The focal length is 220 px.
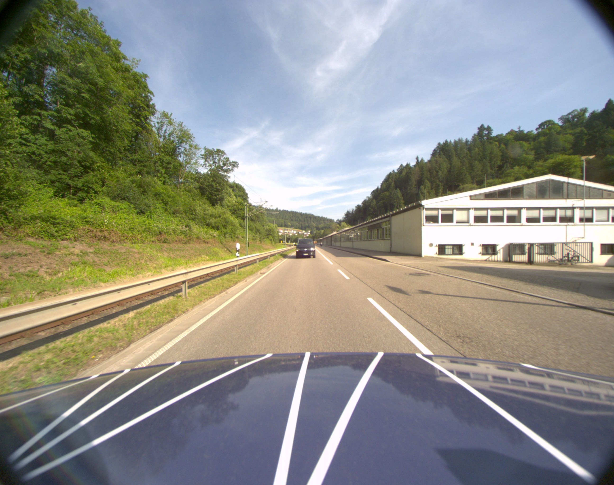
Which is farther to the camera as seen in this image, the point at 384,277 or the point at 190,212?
the point at 190,212

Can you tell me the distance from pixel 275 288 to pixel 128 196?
26.3 metres

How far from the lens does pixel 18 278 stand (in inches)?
328

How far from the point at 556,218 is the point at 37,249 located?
109ft

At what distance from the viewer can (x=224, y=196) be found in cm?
6335

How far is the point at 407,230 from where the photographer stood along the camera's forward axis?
64.0ft

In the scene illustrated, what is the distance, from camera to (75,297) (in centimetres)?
874

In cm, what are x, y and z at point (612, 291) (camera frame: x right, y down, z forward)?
(860, 133, 610)

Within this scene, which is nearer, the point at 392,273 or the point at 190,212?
the point at 392,273

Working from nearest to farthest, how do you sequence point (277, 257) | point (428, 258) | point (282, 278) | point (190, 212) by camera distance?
point (282, 278) < point (428, 258) < point (277, 257) < point (190, 212)

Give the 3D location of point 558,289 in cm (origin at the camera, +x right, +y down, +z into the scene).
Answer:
(728, 131, 627)

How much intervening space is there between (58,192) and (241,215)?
4888 cm

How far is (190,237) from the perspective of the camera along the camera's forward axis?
26965 millimetres

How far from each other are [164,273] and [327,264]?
11200mm

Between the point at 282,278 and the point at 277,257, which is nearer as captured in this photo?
the point at 282,278

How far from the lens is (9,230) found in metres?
10.4

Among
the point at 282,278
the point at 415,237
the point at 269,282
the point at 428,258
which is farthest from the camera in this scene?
the point at 415,237

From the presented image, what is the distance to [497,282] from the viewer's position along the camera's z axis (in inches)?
294

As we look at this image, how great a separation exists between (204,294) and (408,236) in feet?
59.0

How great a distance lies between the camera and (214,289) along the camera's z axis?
7.20 m

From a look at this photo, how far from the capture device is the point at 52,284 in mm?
8832

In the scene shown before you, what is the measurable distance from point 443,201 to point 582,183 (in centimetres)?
1082

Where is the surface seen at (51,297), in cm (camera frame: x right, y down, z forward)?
(-968, 199, 811)
